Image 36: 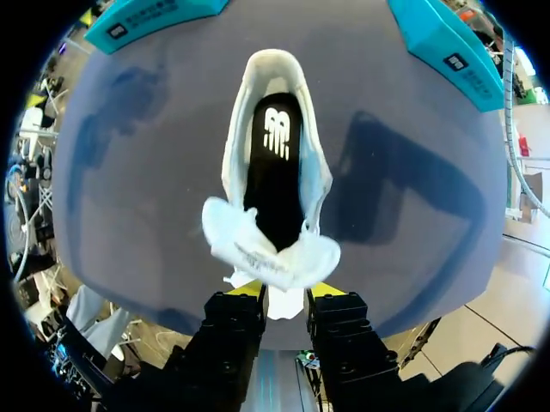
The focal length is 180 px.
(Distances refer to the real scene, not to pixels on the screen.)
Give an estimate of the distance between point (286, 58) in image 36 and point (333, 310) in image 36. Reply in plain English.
Measured in 3D, the distance from point (286, 58) in image 36 to point (333, 310) in image 36 is 168 mm.
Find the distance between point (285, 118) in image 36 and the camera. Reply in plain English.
Looking through the camera, point (285, 118) in image 36 is about 179 mm away.
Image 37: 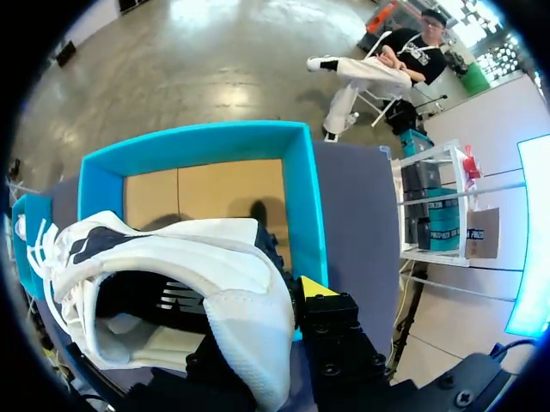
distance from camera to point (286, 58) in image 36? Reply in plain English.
As far as I can tell, point (286, 58) in image 36 is 101 mm from the camera.
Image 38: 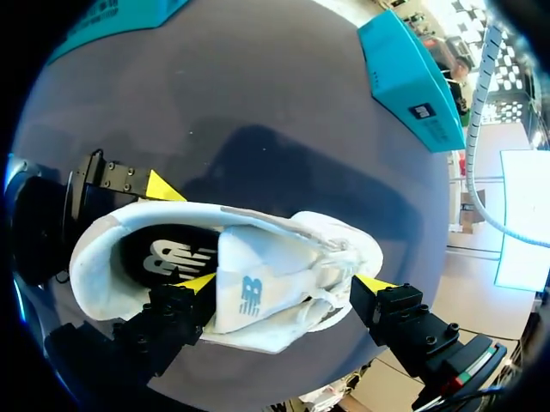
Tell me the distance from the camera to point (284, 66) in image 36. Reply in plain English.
The scene depth at point (284, 66) in image 36 is 108 mm.
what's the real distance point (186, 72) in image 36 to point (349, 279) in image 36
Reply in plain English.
distance from point (186, 72) in image 36 to point (349, 279) in image 36 is roughly 424 mm
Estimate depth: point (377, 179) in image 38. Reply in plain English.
The distance between the lens and point (377, 179) in image 38 is 280 mm.
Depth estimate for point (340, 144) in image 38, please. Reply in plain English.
The distance from the camera to point (340, 144) in image 38 is 239 mm.
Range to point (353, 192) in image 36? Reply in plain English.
The distance from the camera to point (353, 192) in image 36 is 239 mm.
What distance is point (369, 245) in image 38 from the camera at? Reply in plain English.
Point (369, 245) in image 38 has a depth from the camera of 183 mm.
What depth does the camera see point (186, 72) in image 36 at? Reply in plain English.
From where the picture was taken, point (186, 72) in image 36 is about 192 mm away.
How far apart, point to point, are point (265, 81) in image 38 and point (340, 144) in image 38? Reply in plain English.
The vector from point (265, 81) in image 38 to point (340, 144) in image 38 has a length of 135 mm.
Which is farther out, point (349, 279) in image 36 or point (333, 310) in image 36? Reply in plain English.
Given point (349, 279) in image 36 and point (333, 310) in image 36, the farther one from the lens is point (349, 279) in image 36.
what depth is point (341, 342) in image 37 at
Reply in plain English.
The camera sees point (341, 342) in image 37 at a depth of 57 mm.
